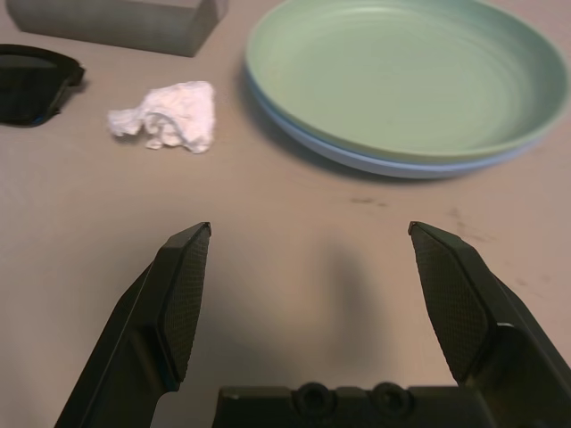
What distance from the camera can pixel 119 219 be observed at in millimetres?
194

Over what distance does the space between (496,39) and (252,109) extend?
184 mm

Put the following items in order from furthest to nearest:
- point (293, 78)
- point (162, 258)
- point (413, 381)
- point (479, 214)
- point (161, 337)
point (293, 78), point (479, 214), point (413, 381), point (162, 258), point (161, 337)

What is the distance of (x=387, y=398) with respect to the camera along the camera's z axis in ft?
0.21

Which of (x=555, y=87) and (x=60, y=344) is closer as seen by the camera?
(x=60, y=344)

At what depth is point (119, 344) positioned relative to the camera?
0.237 feet

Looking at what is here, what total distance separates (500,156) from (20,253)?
0.837 feet

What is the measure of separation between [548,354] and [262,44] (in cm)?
22.8

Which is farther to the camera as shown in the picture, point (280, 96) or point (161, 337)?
point (280, 96)

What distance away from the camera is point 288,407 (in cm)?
6.2

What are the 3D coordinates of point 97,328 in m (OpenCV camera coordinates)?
(-0.084, 0.053, 0.160)

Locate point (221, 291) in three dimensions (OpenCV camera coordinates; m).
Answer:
(-0.029, 0.037, 0.170)

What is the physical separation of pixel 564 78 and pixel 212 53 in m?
0.24

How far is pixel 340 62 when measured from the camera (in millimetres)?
257

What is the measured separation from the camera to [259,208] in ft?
0.65

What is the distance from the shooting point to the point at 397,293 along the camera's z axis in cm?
16.7

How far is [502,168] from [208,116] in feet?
0.59

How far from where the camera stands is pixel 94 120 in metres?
0.24

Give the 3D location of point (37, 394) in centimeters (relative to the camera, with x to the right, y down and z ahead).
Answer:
(-10.2, 7.5, 14.5)

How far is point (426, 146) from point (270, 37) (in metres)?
0.13

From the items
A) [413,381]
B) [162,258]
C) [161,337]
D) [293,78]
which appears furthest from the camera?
[293,78]

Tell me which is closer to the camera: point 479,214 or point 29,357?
point 29,357

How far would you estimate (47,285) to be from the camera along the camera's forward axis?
0.565 feet
